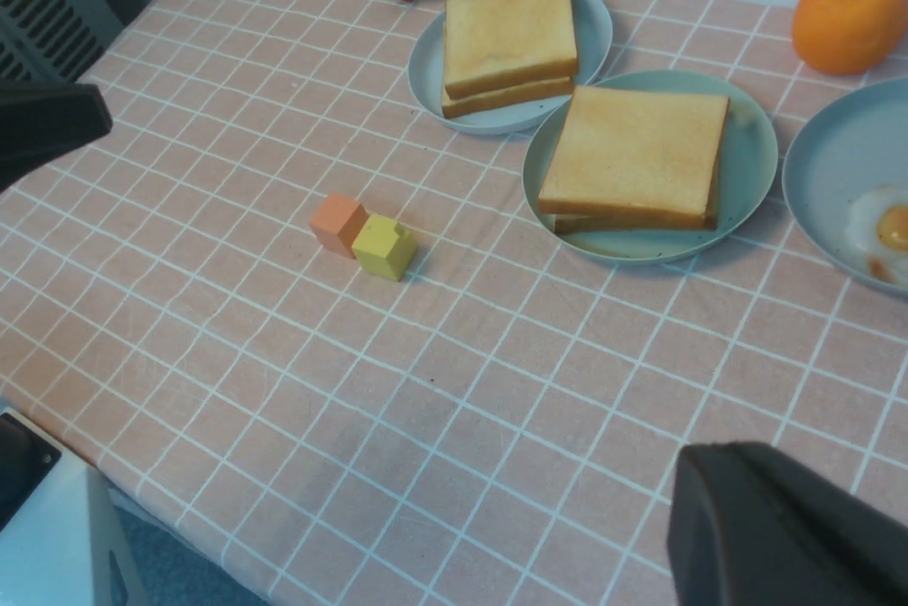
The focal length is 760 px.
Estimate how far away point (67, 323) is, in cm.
69.9
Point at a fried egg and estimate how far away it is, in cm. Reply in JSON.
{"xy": [894, 230], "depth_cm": 51.5}
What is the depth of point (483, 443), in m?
0.53
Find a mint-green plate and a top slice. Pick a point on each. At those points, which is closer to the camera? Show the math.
Mint-green plate: at (748, 146), depth ≈ 58.9 cm
Top slice: at (509, 36), depth ≈ 65.0 cm
Comparison: 58.9 < 65.0
Closer: mint-green plate
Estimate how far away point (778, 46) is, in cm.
64.0
